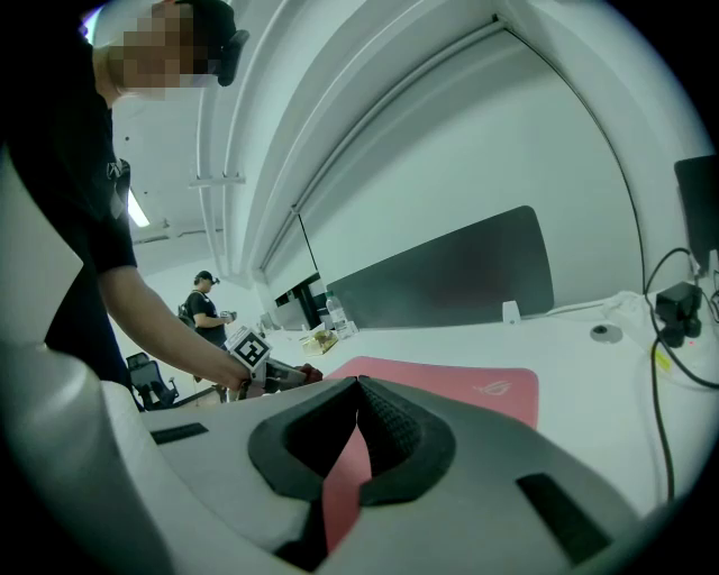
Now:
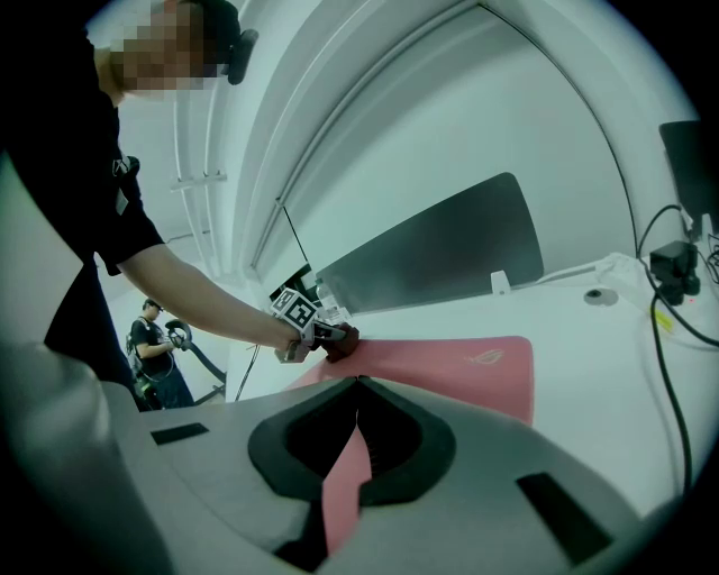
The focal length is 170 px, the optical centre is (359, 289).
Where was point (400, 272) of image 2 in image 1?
[413, 293]
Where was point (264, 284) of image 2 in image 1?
[271, 288]
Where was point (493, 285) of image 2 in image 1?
[504, 314]
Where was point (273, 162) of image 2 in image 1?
[292, 170]
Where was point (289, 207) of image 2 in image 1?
[304, 215]
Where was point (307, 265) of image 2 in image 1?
[316, 274]
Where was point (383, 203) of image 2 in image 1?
[399, 221]
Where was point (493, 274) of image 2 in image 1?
[505, 303]
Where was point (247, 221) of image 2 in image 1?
[261, 225]
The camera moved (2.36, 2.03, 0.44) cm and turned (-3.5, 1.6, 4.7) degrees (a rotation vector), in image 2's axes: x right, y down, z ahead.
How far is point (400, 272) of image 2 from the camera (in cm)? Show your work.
Match in image 1: (413, 293)
Lens distortion: small
With the camera's turn undone = (413, 293) rotated by (3.5, -1.6, -4.7) degrees = (408, 278)
Shift in x = 408 - 400 = 8 px, too small to triangulate
Depth by eye ≈ 50.2 cm
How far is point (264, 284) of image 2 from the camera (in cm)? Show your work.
Match in image 1: (271, 288)
Lens distortion: too large to triangulate
Depth by eye ≈ 250.8 cm
